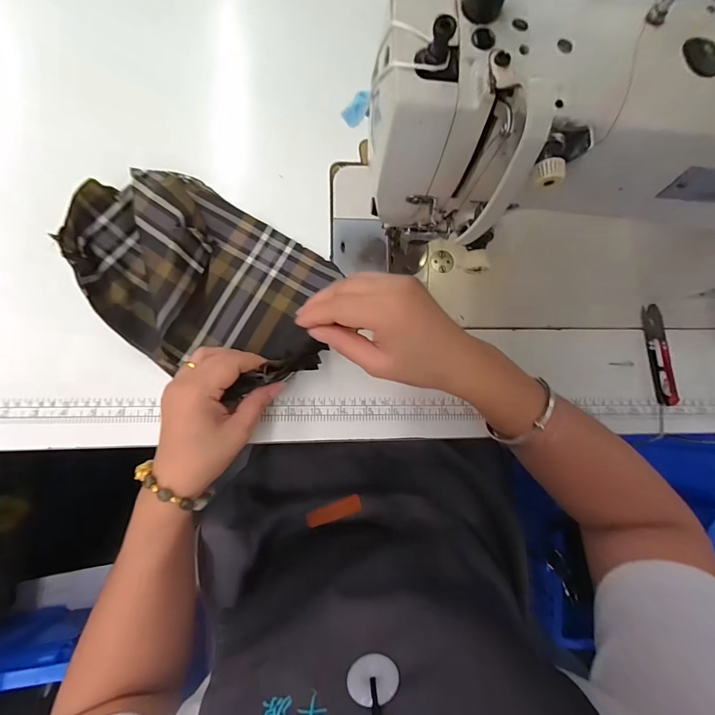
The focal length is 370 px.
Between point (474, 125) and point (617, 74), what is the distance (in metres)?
0.069

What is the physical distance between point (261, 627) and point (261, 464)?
0.819ft

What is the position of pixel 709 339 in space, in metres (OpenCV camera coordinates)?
(0.390, -0.020, 0.408)

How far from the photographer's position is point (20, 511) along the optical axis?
0.737 metres

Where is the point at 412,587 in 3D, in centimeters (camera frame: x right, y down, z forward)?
(5.3, 22.3, 35.7)

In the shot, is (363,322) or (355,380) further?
(355,380)

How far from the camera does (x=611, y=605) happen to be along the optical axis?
0.268 metres

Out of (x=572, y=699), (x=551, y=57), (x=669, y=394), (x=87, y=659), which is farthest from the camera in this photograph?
(x=669, y=394)

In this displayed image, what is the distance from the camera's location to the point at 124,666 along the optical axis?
11.50 inches

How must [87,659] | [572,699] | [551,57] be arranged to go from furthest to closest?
1. [87,659]
2. [572,699]
3. [551,57]

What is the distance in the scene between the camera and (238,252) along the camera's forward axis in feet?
1.223

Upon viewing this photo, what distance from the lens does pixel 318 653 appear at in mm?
253

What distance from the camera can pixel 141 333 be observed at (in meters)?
0.347

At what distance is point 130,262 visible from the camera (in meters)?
0.357

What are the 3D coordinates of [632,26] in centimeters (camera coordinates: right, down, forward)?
(12.8, -15.5, 17.2)

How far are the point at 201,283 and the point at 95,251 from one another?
94mm

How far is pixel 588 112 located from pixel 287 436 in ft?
1.039

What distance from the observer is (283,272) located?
0.373m

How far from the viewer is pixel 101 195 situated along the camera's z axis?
0.343 m

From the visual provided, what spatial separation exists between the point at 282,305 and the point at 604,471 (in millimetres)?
321

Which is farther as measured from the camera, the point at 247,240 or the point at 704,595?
the point at 247,240

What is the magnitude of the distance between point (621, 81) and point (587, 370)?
10.93 inches

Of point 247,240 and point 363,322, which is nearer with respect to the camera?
point 363,322
